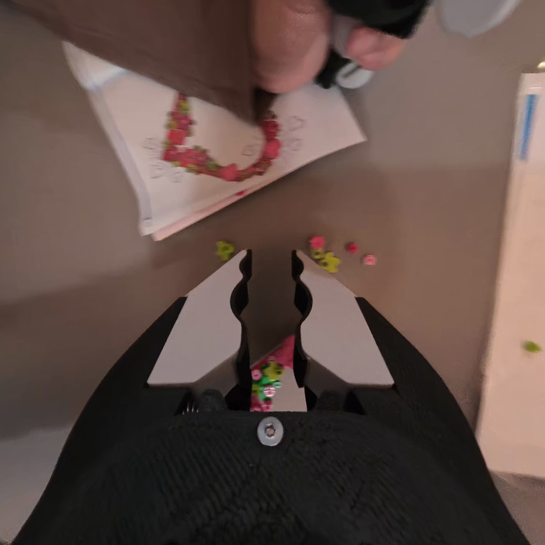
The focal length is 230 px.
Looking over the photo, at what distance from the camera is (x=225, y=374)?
0.069 m

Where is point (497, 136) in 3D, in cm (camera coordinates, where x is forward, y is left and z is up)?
(15.8, -15.5, 9.4)

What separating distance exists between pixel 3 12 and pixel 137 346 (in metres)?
0.296

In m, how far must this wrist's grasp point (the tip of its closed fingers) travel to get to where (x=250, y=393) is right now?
0.109

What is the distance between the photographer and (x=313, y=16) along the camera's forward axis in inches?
3.78

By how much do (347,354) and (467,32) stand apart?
12.0 cm

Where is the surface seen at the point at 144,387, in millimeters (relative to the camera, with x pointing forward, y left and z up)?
(63, 35, -32)

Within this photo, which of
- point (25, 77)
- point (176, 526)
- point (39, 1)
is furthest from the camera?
point (25, 77)

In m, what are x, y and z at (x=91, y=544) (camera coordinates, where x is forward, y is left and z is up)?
(0.037, 0.029, -0.044)

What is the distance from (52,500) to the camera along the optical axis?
0.044 m

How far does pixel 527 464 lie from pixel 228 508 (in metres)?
0.256

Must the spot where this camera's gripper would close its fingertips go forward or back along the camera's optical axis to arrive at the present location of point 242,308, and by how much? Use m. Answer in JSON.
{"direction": "back", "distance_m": 0.044}

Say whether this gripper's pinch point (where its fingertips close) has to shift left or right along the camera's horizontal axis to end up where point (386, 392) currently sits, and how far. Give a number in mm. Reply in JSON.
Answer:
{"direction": "right", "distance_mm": 31}

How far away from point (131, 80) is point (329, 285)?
0.699 feet

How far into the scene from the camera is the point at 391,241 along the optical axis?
0.169 m

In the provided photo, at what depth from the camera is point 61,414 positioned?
20.4cm

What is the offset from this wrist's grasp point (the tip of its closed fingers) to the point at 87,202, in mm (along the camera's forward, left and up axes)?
(31, 149, 43)

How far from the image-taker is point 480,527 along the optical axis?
0.126 ft

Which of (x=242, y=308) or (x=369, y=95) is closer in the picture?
(x=242, y=308)

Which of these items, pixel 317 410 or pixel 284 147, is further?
pixel 284 147

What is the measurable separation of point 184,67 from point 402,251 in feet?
0.632

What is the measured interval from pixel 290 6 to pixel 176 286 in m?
0.173

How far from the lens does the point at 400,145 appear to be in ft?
0.535

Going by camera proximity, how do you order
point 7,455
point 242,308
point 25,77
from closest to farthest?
1. point 242,308
2. point 25,77
3. point 7,455

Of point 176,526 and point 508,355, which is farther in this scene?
point 508,355

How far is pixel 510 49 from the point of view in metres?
0.153

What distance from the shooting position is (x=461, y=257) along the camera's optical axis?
0.545 ft
